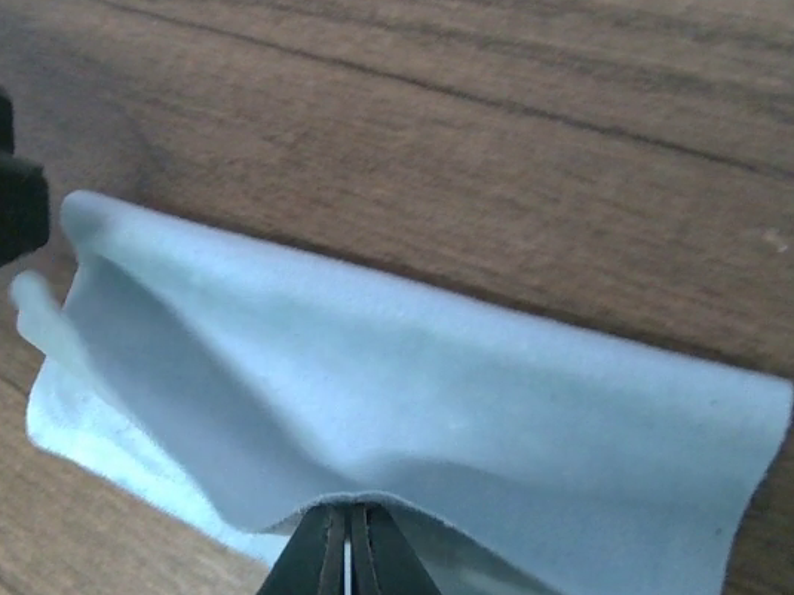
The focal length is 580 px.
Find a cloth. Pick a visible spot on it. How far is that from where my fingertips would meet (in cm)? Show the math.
Where the fingertips would meet: at (346, 542), depth ≈ 9.5 cm
Cloth: at (569, 474), depth ≈ 9.5 cm
Forward = object depth - fingertip depth = 9.5 - 9.5 = 0.0 cm
Right of the fingertips ≈ 3.7 cm
Down from the fingertips ≈ -1.1 cm
Distance = sqrt(forward^2 + right^2 + down^2) = sqrt(0.0^2 + 3.7^2 + (-1.1)^2) = 3.9 cm
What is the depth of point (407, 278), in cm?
11.2
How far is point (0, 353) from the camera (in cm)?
14.2
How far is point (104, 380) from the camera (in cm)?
12.7
